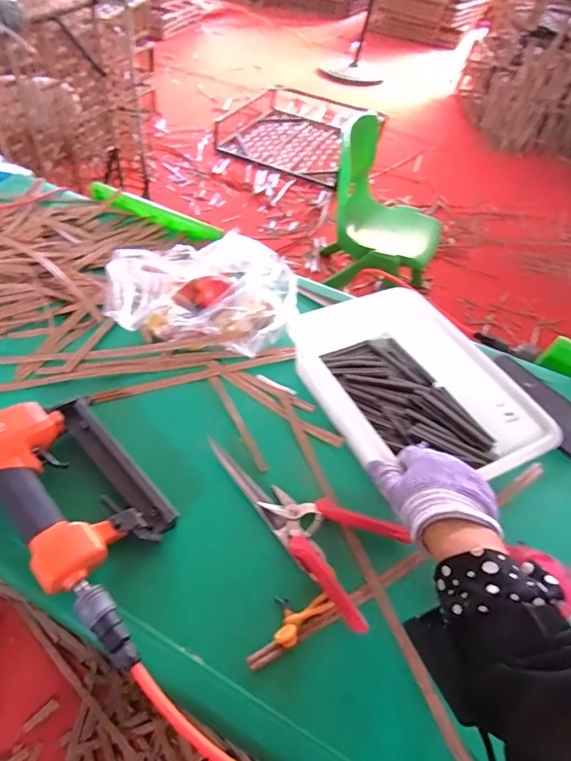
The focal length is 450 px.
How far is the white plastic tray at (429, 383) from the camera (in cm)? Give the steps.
Edges: (320, 308), (492, 480)
Actual span ≈ 29.7 cm
Apparent span = √((492 − 320)² + (480 − 308)²) = 243 px
Distance from the camera = focal length × actual span / apparent span = 450 × 29.7 / 243 = 55.0 cm
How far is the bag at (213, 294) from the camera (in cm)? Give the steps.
Edges: (104, 269), (297, 304)
Actual span ≈ 27.0 cm
Apparent span = √((297 − 104)² + (304 − 269)²) = 196 px
Distance from the camera = focal length × actual span / apparent span = 450 × 27.0 / 196 = 62.0 cm
